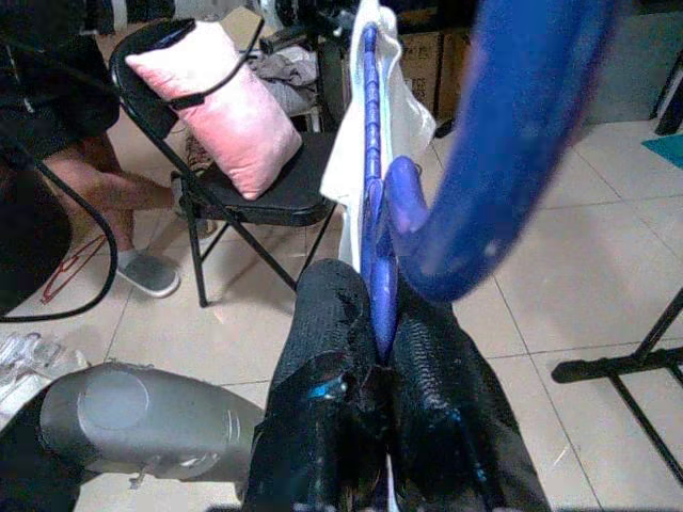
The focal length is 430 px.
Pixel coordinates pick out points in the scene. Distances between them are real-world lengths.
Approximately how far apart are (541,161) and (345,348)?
0.041 meters

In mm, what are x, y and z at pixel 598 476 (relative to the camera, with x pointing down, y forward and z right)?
(437, 837, 504)

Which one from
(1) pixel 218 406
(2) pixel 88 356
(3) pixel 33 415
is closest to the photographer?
(3) pixel 33 415

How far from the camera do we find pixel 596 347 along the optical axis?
3.330 ft

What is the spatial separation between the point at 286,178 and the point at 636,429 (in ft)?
3.046

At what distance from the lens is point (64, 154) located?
1.007m

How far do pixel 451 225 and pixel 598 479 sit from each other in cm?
101.0

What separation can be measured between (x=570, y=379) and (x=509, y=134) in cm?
105.8

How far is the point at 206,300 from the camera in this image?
1273mm

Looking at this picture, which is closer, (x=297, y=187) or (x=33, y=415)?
(x=33, y=415)

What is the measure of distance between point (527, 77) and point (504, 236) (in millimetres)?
23

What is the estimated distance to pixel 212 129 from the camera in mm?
905

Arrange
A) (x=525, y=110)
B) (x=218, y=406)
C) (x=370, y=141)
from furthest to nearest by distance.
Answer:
(x=218, y=406) > (x=370, y=141) > (x=525, y=110)

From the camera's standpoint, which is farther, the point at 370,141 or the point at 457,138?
the point at 370,141

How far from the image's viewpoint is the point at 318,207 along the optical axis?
94.8 centimetres

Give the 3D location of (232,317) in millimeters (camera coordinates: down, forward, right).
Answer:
(187, 1242, -315)

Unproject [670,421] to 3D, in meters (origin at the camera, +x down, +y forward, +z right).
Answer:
(0.352, 0.892, 0.688)

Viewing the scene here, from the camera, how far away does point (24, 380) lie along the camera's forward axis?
1.021m

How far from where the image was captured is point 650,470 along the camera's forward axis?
2.737 feet

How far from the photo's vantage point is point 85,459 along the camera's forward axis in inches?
11.84

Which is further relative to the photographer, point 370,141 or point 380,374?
point 370,141

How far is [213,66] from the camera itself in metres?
0.895

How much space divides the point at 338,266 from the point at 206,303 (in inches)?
49.94
